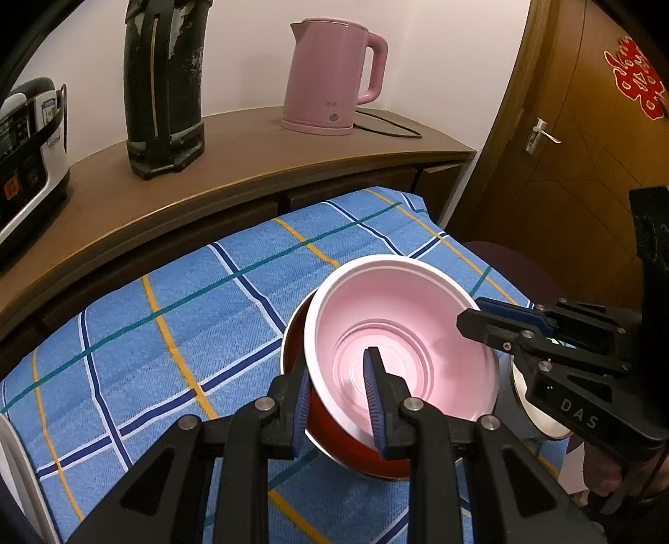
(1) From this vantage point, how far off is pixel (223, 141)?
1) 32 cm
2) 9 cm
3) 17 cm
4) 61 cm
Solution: 1)
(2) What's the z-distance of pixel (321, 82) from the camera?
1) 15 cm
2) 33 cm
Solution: 2)
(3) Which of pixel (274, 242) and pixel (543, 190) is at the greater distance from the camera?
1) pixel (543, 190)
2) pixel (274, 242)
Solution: 1)
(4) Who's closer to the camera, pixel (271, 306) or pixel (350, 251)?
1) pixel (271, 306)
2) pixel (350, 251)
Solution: 1)
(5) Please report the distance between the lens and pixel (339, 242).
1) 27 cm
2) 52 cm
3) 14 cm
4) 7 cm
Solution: 1)
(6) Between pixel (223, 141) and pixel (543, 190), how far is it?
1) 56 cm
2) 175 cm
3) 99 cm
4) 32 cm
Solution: 3)
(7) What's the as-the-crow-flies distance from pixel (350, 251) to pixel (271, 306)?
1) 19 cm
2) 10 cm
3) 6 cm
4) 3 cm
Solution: 2)
